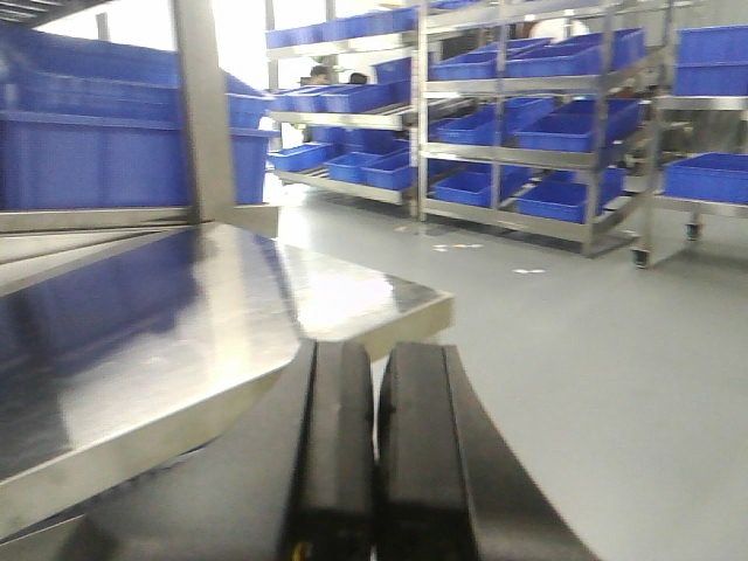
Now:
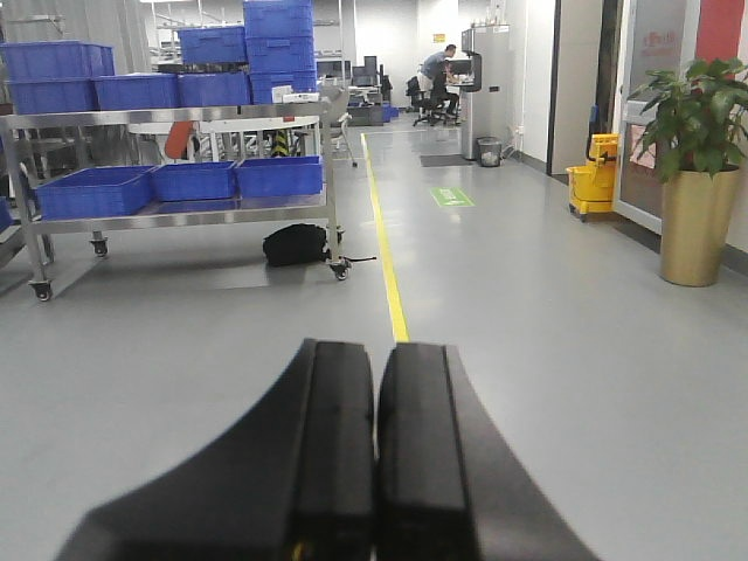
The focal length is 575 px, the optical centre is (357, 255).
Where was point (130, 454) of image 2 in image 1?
hidden
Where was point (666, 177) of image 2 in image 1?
out of view
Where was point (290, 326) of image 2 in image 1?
[493, 307]
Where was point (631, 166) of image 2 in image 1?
out of view
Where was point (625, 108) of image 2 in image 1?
out of view
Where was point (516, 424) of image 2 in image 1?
[716, 428]
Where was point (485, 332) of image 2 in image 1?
[700, 339]
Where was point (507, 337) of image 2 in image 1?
[726, 347]
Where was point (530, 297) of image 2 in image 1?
out of view
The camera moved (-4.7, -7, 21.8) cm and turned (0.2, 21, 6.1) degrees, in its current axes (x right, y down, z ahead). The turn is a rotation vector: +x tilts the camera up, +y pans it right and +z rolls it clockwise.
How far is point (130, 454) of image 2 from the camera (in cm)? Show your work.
Same point in image 1: hidden, so can't triangulate
Depth: about 158.4 cm
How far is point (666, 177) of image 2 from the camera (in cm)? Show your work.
Same point in image 1: out of view, so can't triangulate
Depth: about 251.1 cm
